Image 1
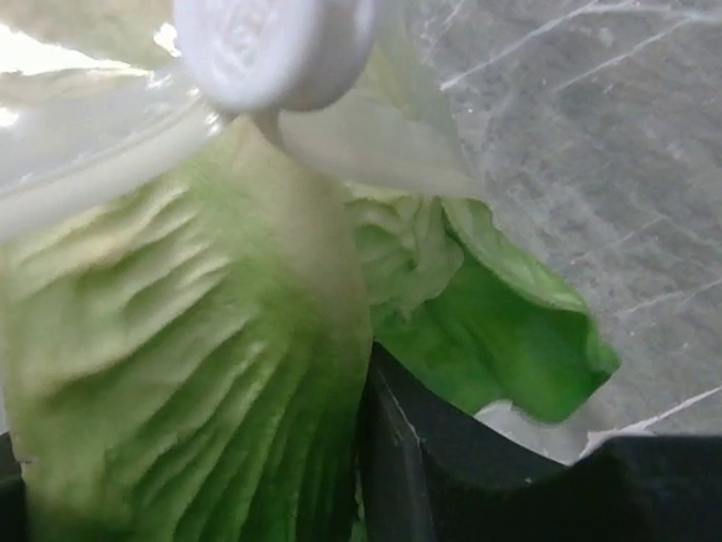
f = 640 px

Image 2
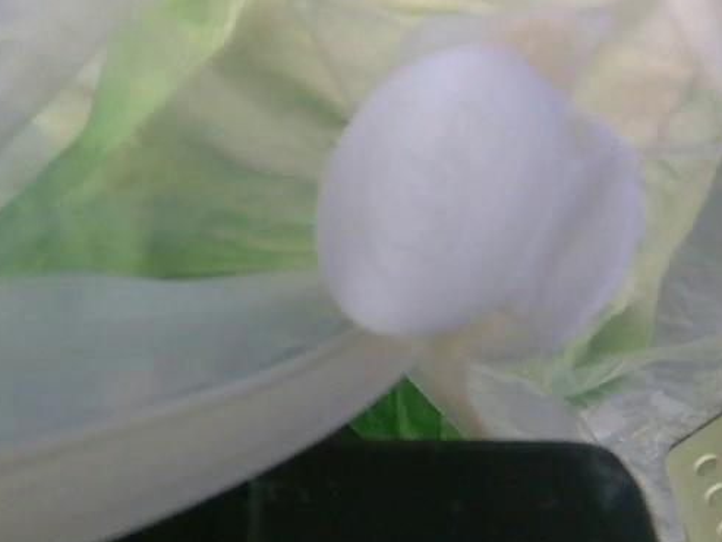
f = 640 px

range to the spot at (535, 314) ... 20 centimeters.
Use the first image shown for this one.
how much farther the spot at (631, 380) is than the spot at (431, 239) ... 12 centimeters.
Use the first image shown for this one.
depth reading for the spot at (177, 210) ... 10 centimeters.
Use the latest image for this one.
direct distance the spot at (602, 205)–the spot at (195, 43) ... 15 centimeters.
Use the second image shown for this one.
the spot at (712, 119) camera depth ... 21 centimeters.
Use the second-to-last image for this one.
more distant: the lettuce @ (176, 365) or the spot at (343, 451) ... The spot at (343, 451).
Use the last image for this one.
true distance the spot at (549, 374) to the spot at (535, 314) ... 4 centimeters.
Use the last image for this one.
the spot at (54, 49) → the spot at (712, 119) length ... 24 centimeters.
